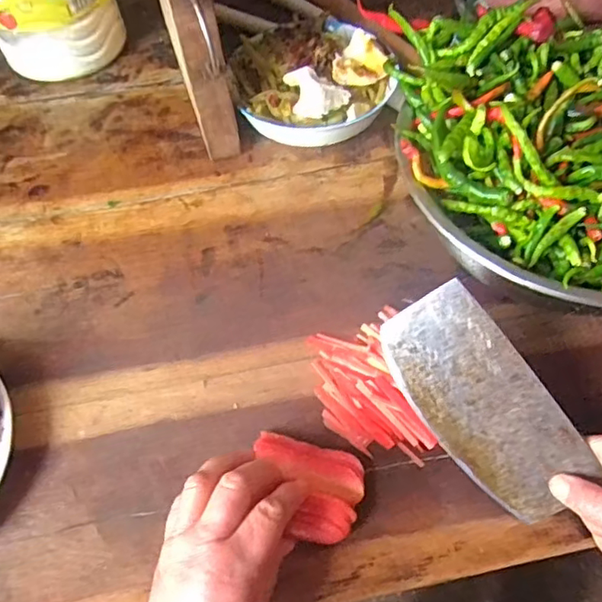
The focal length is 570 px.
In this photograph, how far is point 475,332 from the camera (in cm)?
37.9

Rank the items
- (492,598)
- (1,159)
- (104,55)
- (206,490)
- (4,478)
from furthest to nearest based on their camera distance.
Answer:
(492,598)
(104,55)
(1,159)
(4,478)
(206,490)

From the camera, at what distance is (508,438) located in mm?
384

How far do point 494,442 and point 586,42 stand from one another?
0.330 meters

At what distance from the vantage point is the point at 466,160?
0.430 m

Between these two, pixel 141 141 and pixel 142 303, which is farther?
pixel 141 141

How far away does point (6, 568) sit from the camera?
1.297 ft

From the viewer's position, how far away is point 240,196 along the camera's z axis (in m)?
0.564

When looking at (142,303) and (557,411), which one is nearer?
(557,411)

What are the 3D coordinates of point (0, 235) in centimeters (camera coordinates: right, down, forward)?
(-29.5, -6.5, 55.7)

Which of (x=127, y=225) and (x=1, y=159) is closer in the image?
(x=127, y=225)

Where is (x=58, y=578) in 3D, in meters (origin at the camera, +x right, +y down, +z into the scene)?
(-0.167, 0.192, 0.390)

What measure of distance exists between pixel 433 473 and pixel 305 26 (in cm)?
49.0

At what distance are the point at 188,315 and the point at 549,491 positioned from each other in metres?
0.311

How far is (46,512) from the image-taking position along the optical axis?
0.414 m

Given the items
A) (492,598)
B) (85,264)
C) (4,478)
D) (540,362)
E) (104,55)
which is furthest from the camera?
(492,598)

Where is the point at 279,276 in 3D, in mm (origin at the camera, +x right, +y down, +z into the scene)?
(-20, -22, 511)

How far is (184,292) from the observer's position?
0.507 metres

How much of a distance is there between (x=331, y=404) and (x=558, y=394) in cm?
19.4

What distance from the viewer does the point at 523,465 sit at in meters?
0.382

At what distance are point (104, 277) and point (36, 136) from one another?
0.226 m

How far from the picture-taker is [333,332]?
47.8 cm

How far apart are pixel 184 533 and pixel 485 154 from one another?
13.29 inches
